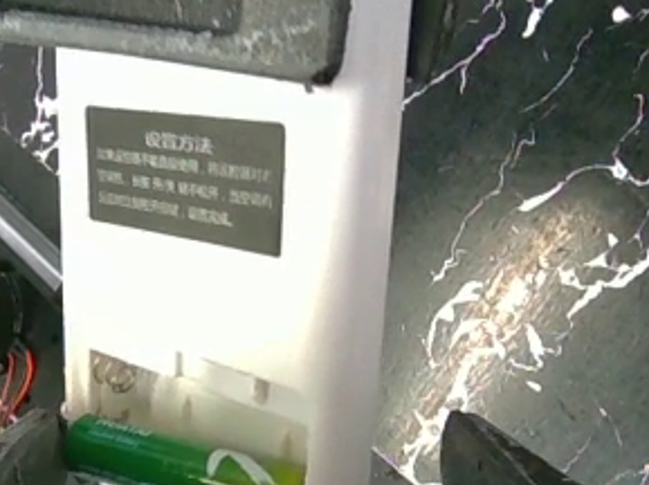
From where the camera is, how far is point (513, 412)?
13.60 inches

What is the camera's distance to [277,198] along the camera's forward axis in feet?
0.358

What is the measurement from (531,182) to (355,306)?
9.93 inches

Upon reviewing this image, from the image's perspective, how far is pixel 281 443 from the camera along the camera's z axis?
0.120 meters

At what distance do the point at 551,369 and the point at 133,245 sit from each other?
247 mm

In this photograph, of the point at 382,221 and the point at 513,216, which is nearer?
the point at 382,221

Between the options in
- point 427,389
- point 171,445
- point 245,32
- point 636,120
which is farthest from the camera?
point 427,389

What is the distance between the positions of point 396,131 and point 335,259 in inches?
0.69

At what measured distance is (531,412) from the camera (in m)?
0.342

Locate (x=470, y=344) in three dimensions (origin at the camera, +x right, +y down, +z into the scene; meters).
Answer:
(0.058, 0.042, 0.357)

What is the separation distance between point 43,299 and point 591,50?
0.303m

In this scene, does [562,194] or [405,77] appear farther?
[562,194]

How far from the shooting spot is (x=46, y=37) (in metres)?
0.112

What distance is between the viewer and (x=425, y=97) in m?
0.377

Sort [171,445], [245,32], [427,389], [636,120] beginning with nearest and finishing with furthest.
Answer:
[245,32] < [171,445] < [636,120] < [427,389]

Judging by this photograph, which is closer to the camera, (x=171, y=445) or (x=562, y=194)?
(x=171, y=445)

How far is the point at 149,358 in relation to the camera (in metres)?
0.130

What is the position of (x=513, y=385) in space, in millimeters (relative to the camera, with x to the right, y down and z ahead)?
(74, 56, 347)

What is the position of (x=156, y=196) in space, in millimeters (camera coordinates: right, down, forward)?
(-23, -6, 121)

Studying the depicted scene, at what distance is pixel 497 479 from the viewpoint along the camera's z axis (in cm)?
11.4

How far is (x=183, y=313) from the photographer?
0.123 m

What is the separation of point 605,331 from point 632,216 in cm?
4.3

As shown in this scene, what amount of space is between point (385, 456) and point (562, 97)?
0.162 m
